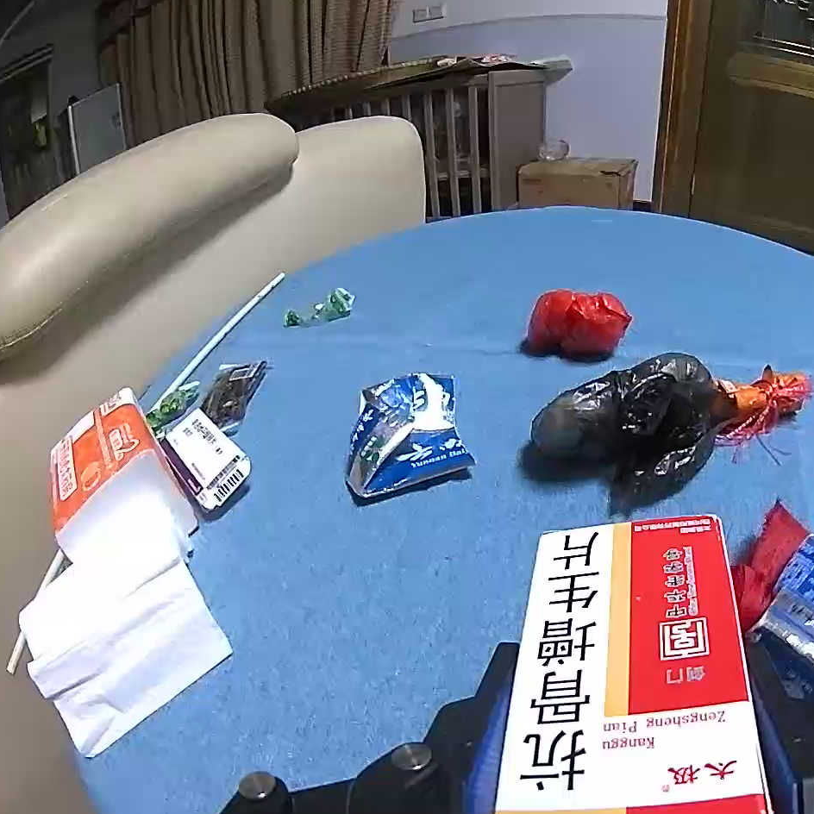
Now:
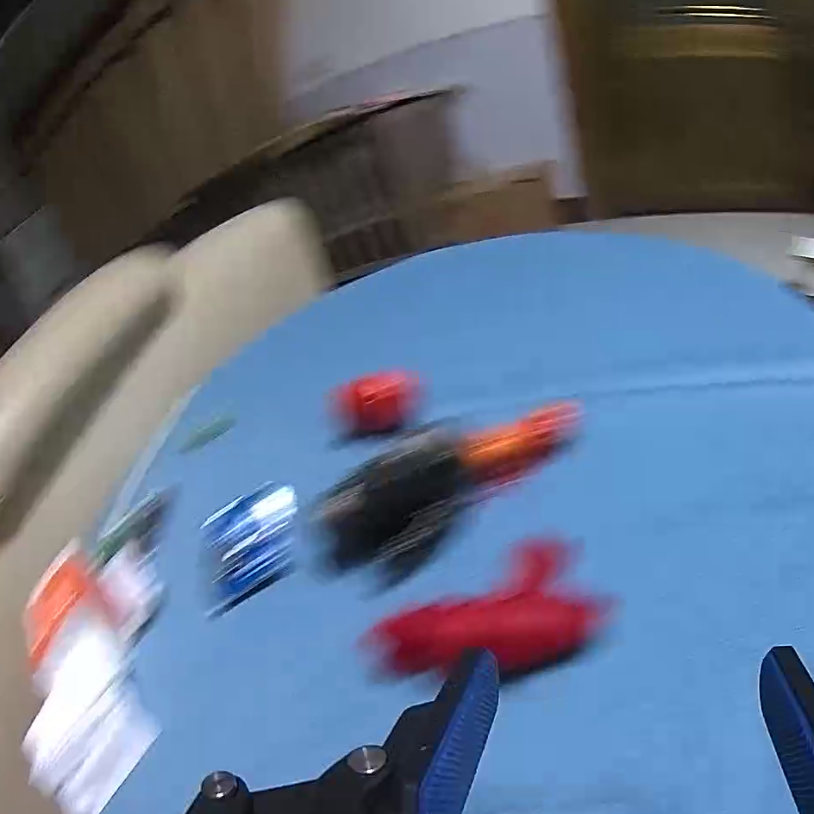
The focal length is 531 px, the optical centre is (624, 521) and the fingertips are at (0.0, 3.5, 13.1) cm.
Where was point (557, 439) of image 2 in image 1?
[795, 408]
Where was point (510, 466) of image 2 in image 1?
[751, 421]
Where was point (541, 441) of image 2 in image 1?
[783, 405]
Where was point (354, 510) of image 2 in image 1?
[599, 417]
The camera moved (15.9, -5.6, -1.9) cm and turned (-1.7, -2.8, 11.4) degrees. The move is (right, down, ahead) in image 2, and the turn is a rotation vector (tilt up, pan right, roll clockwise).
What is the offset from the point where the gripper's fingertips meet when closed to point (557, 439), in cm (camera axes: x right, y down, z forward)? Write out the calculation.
Match in image 1: (795, 408)
Lens distortion: small
Corrected for the turn = (795, 408) rotated by (1.7, 2.8, -11.4) degrees = (797, 355)
Disparity in x = 797 - 557 = 240 px
Pixels from centre = 797 - 624 = 173 px
Depth = (focal length * move right - pixels from centre * move ahead) / disparity = (531 * 15.9 - 173 * (-1.9)) / 240 = (8442.9 - (-328.7)) / 240 = 8771.6 / 240 = 36.5 cm
Right of the camera: about -4.7 cm
Down from the camera: about -5.8 cm
From the fingertips = (right, down, depth) - fingertips = (-4.7, -5.8, 36.5) - (0.0, 3.5, 13.1) = (-4.7, -9.3, 23.4) cm
Is that point where the fingertips would close? no
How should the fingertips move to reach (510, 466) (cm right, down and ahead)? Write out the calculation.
Match in image 1: (751, 421)
Lens distortion: small
Corrected for the turn = (751, 421) rotated by (1.7, 2.8, -11.4) degrees = (755, 377)
Disparity in x = 755 - 510 = 245 px
Pixels from centre = 755 - 624 = 131 px
Depth = (focal length * move right - pixels from centre * move ahead) / disparity = (531 * 15.9 - 131 * (-1.9)) / 245 = (8442.9 - (-248.9)) / 245 = 8691.8 / 245 = 35.5 cm
Right of the camera: about -7.8 cm
Down from the camera: about -3.8 cm
From the fingertips = (right, down, depth) - fingertips = (-7.8, -3.8, 35.5) - (0.0, 3.5, 13.1) = (-7.8, -7.3, 22.4) cm
Is that point where the fingertips would close? no
